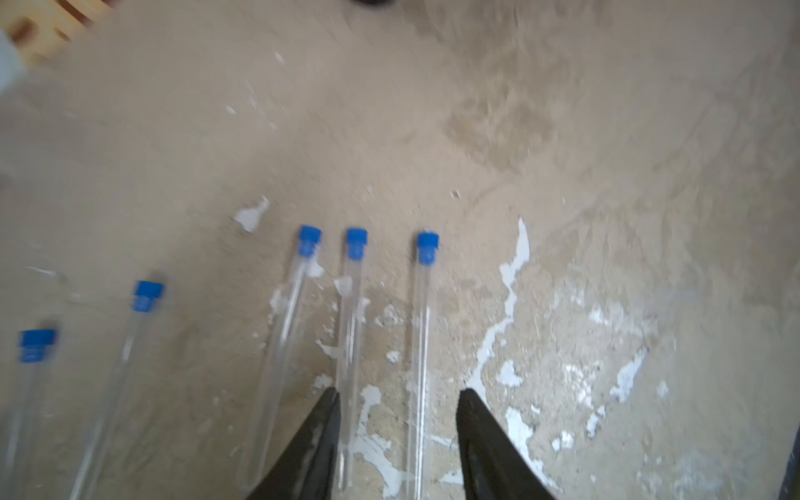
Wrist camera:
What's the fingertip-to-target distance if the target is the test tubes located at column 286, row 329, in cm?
13.6 cm in a straight line.
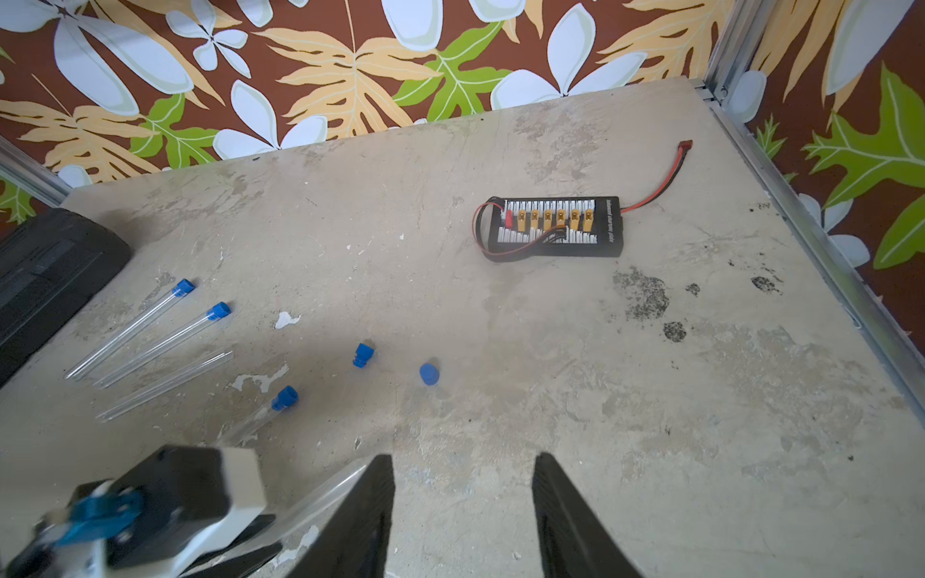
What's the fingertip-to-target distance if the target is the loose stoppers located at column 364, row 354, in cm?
24.6 cm in a straight line.
